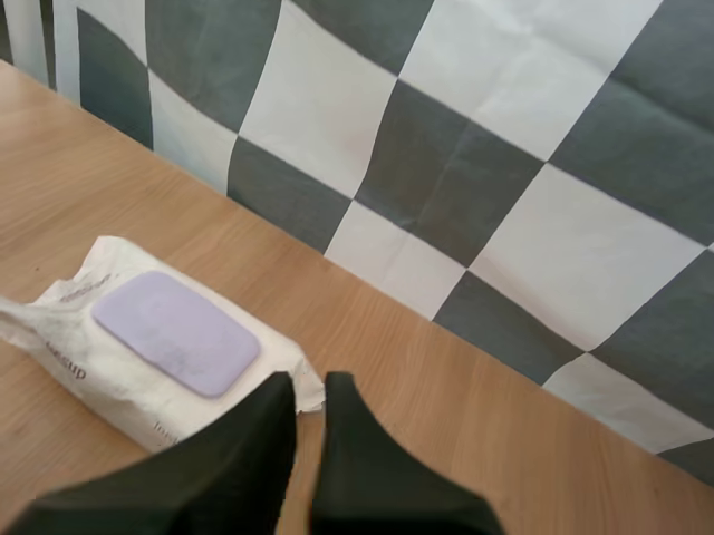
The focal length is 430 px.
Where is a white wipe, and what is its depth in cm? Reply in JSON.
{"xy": [140, 400], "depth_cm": 28.1}
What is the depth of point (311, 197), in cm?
52.6
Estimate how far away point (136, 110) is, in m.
0.58
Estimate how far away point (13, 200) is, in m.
0.43
